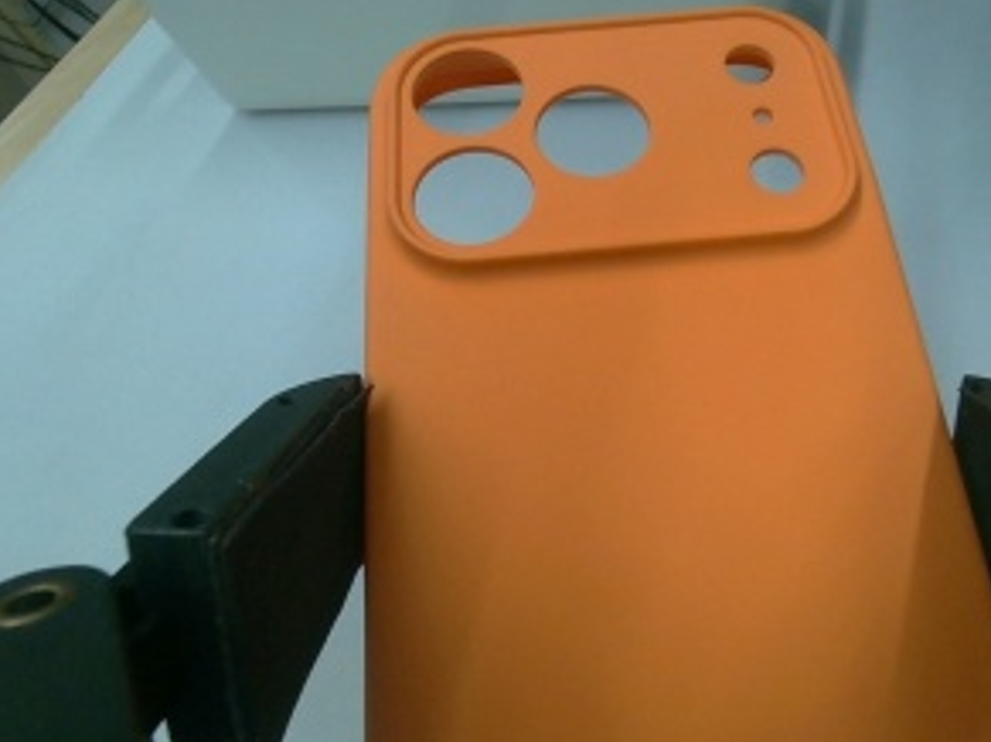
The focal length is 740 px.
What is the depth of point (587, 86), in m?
0.105
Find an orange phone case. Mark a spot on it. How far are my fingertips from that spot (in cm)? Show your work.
Where the fingertips would meet: pixel (642, 423), depth ≈ 11.4 cm
Orange phone case: pixel (682, 600), depth ≈ 8.0 cm
Ahead = object depth - fingertip depth = 8.0 - 11.4 = -3.4 cm
Right of the fingertips ≈ 0.2 cm
Down from the fingertips ≈ 1.7 cm
Distance = √(ahead² + right² + down²) = √((-3.4)² + 0.2² + 1.7²) = 3.8 cm
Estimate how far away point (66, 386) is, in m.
0.288
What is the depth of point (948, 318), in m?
0.211
